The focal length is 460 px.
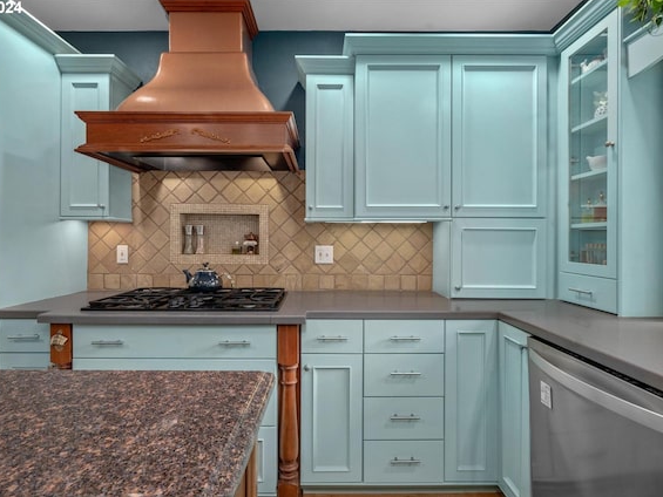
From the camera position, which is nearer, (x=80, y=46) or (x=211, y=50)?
(x=211, y=50)

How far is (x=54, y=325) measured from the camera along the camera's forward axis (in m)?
2.02

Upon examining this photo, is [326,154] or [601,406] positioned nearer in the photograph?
[601,406]

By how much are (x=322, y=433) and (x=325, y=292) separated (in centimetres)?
84

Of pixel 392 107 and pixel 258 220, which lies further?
pixel 258 220

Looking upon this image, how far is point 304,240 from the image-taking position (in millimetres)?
2765

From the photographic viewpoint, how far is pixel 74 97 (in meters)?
2.51

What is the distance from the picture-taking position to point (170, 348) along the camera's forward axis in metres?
2.02

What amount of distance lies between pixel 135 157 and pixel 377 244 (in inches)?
55.1

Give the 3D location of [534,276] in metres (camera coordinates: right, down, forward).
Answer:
(1.05, 0.14, 2.36)

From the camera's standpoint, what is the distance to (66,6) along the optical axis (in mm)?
2536

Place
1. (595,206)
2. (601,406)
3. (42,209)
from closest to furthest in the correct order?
1. (601,406)
2. (595,206)
3. (42,209)

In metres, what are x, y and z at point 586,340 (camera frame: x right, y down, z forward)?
(0.80, 0.29, 1.43)

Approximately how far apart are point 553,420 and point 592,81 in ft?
4.95

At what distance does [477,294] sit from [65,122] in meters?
2.36

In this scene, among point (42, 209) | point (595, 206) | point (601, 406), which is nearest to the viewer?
point (601, 406)

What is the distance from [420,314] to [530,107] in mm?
1229

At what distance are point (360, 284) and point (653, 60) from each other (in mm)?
1747

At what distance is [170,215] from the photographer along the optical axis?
109 inches

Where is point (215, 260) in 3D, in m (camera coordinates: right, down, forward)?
(-0.69, 0.07, 2.77)

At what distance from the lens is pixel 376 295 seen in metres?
2.56

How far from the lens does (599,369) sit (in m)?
1.29

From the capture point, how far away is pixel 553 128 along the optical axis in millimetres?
2330
